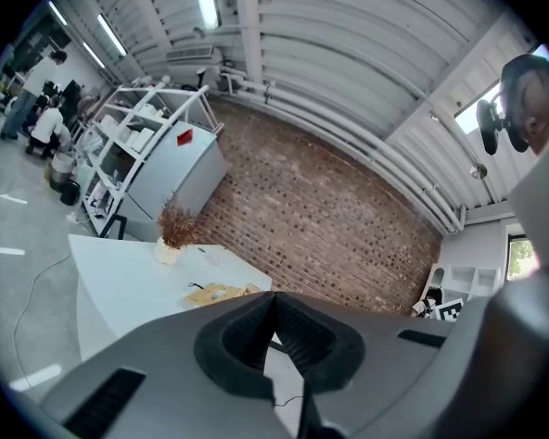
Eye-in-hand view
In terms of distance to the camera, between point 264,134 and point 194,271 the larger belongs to point 264,134.
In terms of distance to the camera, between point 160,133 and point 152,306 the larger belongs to point 160,133.
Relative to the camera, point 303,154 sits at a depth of 1.66 meters.
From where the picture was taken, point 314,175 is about 1.62 meters away.
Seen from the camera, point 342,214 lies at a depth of 1.55 meters.
